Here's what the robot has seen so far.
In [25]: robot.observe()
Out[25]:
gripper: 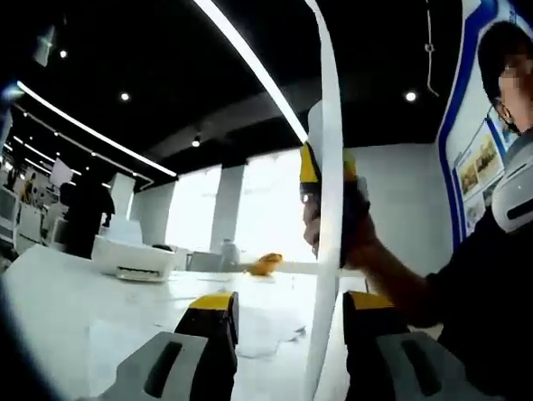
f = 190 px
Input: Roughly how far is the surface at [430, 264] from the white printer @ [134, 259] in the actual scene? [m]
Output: Around 2.86m.
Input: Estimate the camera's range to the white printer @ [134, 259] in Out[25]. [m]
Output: 0.69m from the camera.
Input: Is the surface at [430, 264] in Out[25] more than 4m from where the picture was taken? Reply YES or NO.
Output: NO
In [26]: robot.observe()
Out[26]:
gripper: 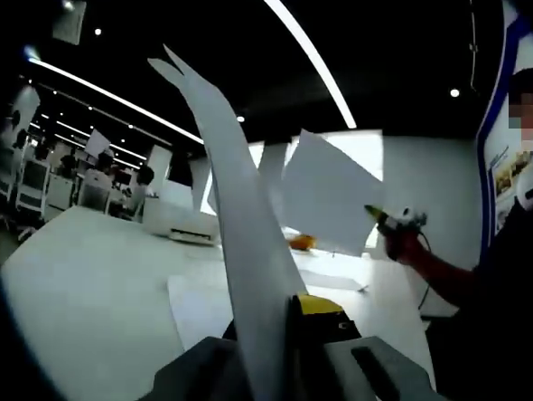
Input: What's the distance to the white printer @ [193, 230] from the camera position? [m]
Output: It's 0.85m away.
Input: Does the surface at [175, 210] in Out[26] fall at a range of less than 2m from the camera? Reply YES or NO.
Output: YES
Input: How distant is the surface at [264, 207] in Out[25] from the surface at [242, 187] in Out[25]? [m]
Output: Just about 0.62m.
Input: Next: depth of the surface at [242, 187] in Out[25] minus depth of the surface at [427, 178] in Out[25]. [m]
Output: Approximately 1.53m.
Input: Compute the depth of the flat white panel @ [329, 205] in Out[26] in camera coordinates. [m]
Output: I'd estimate 0.41m.
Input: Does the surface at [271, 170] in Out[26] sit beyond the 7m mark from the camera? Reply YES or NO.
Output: NO
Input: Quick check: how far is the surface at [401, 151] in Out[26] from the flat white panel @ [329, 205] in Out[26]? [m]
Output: That's roughly 2.66m.
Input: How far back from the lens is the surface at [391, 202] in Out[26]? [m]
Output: The surface at [391, 202] in Out[26] sits about 2.16m away.
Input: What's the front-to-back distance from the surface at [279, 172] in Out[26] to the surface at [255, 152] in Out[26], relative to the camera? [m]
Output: Close to 0.56m.
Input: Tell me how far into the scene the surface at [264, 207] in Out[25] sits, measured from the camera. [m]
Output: Depth: 3.16m.
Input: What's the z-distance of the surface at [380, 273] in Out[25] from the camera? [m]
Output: 0.25m from the camera.
